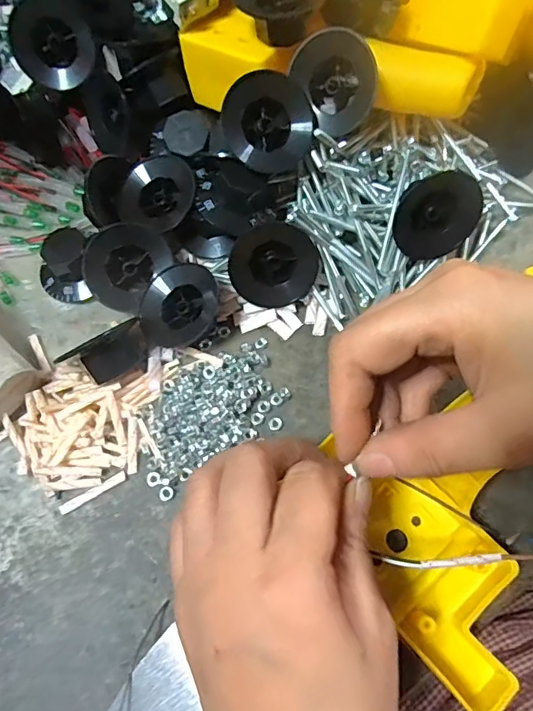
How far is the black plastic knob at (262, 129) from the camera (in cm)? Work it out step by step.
Edges: (269, 70), (269, 175)
True size ≈ 5.6 cm
Size in pixels = 175 − 70 = 105 px
Focal length ≈ 500 px
Distance = focal length × true size ÷ size in pixels = 500 × 5.6 ÷ 105 = 26.7 cm
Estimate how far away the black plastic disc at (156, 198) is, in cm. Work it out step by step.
Edges: (119, 194), (195, 194)
True size ≈ 4.4 cm
Size in pixels = 195 − 119 = 76 px
Distance = focal length × true size ÷ size in pixels = 500 × 4.4 ÷ 76 = 28.9 cm
